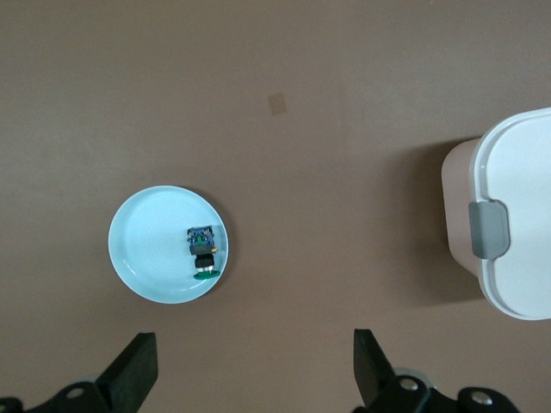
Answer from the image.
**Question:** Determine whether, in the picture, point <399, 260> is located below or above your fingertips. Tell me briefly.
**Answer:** In the picture, point <399, 260> is above the fingertips.

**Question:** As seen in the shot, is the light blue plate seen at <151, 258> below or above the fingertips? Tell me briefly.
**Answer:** The light blue plate seen at <151, 258> appears above the fingertips in the shot.

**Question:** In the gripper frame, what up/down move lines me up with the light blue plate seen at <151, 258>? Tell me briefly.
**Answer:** It's 46 millimetres down.

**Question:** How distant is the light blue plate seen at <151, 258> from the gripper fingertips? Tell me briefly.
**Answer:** The gap is 410 millimetres.

